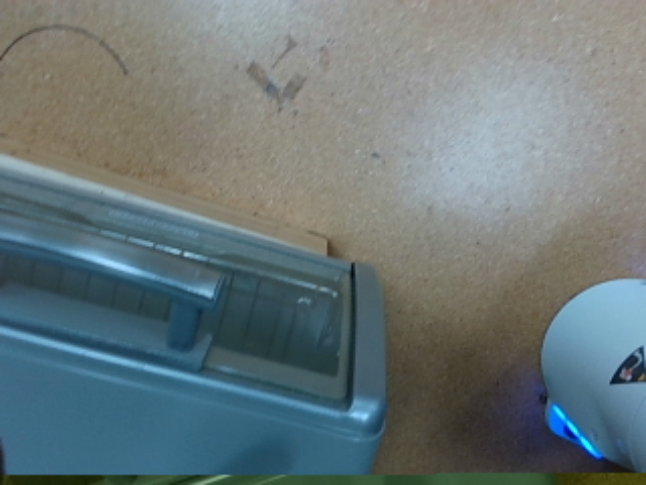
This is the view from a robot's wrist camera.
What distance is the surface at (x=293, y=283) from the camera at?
The depth of the surface at (x=293, y=283) is 41.6 centimetres.
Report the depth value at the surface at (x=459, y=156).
The estimated depth of the surface at (x=459, y=156) from the camera is 52.5 centimetres.
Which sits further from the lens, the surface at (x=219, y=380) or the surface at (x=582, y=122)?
In this photo, of the surface at (x=582, y=122) and the surface at (x=219, y=380), the more distant one is the surface at (x=582, y=122).
